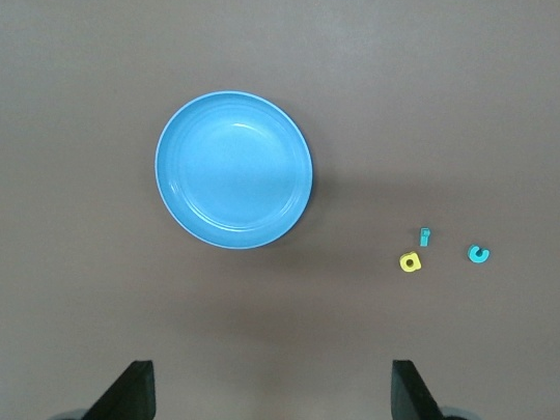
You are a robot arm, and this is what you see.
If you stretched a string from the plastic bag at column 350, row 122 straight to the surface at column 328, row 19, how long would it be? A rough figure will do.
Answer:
I don't see the plastic bag anywhere in the frame.
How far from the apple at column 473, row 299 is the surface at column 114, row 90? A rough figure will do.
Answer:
The camera can't see the apple from here.
